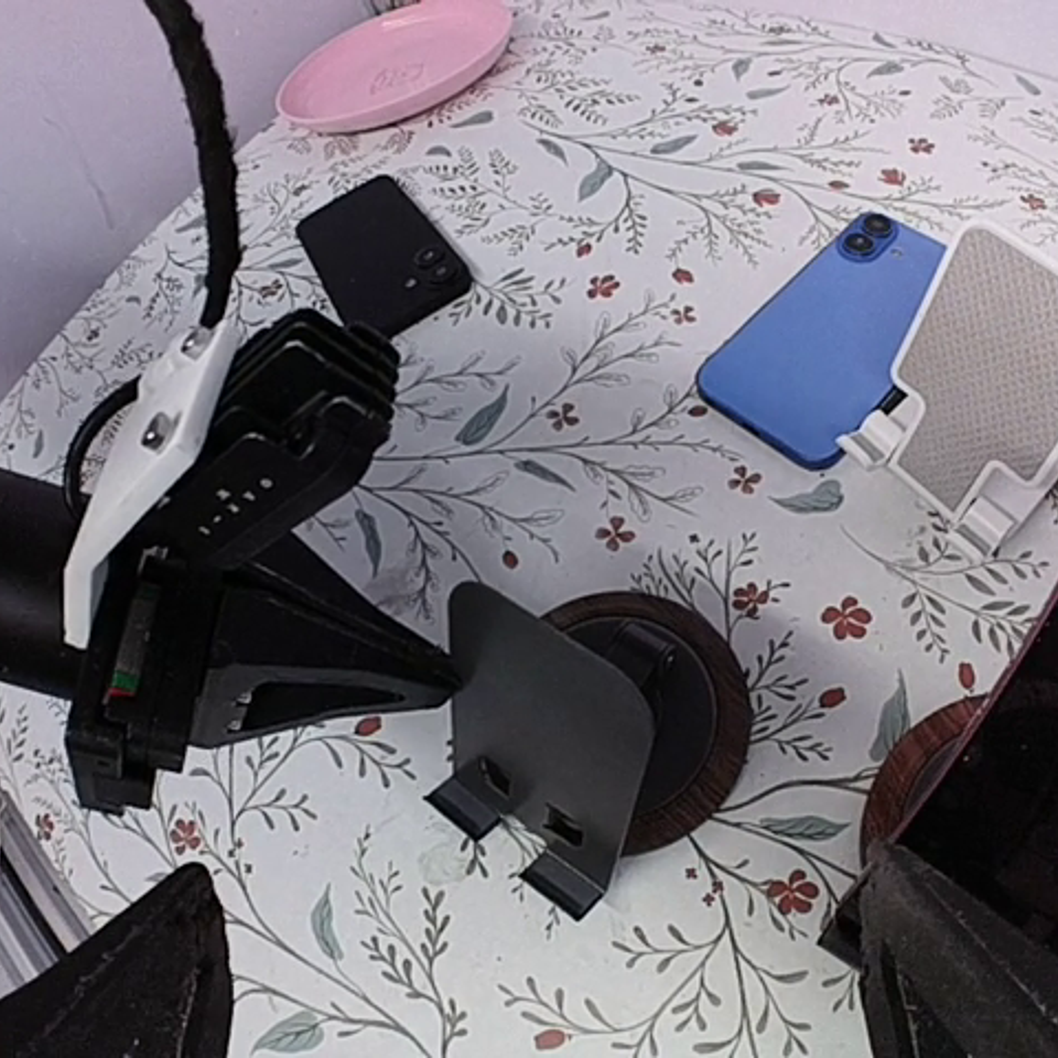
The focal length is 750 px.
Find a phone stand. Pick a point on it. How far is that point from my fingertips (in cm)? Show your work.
Where the fingertips would meet: at (544, 908), depth ~ 9.3 cm
Phone stand: at (602, 715), depth ~ 18.0 cm
Ahead = object depth - fingertip depth = 18.0 - 9.3 = 8.7 cm
Right of the fingertips ~ 1.5 cm
Down from the fingertips ~ -0.6 cm
Total distance = sqrt(ahead**2 + right**2 + down**2) = sqrt(8.7**2 + 1.5**2 + (-0.6)**2) = 8.8 cm
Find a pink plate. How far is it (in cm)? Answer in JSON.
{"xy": [406, 60], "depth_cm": 53.7}
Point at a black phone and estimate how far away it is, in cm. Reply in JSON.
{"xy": [386, 265], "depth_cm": 39.2}
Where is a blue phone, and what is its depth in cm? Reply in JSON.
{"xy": [799, 375], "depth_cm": 29.2}
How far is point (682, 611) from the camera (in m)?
0.261
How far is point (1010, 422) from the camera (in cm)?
20.3
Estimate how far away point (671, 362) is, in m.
0.320
